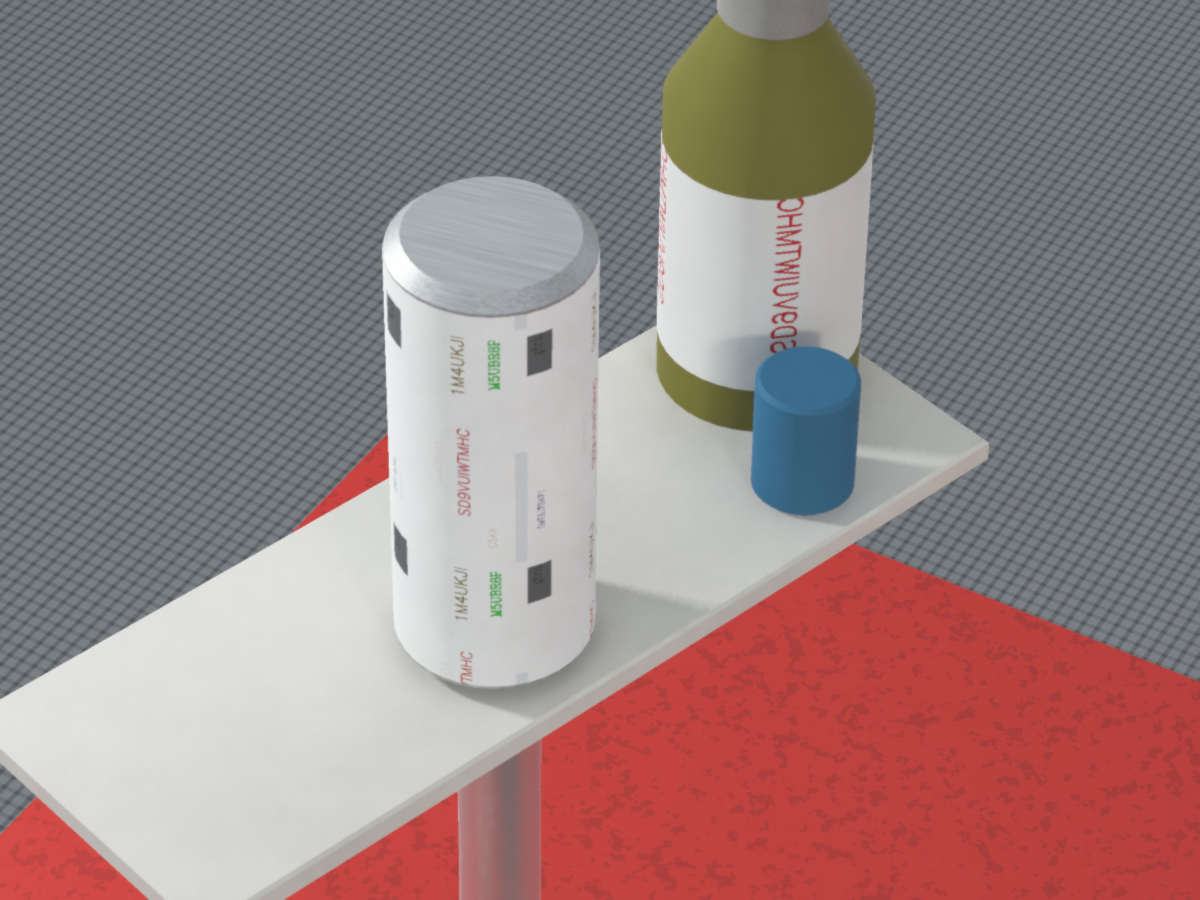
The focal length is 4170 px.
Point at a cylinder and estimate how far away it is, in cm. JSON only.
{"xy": [805, 430], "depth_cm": 111.9}
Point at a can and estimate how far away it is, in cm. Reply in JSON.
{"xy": [492, 429], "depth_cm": 102.4}
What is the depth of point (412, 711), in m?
1.083
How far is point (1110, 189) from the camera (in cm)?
280.3
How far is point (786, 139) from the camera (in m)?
1.103
